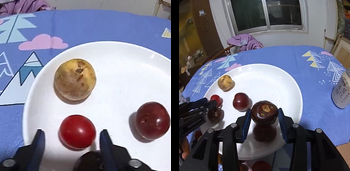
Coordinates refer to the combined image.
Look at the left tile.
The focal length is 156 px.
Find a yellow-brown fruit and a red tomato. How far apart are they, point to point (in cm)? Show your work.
Yellow-brown fruit: at (75, 79), depth ≈ 15.5 cm
Red tomato: at (77, 131), depth ≈ 12.2 cm
Difference in the image plane ≈ 4.5 cm
Depth difference = 15.5 − 12.2 = 3.3 cm
Total distance = √(difference in the image plane² + depth difference²) = √(4.5² + 3.3²) = 5.6 cm
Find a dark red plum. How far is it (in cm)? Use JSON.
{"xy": [153, 120], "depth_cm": 13.5}
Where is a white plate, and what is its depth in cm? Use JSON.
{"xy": [124, 61], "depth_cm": 22.2}
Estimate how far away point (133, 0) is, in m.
1.05
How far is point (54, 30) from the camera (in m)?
0.29
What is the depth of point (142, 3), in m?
1.07
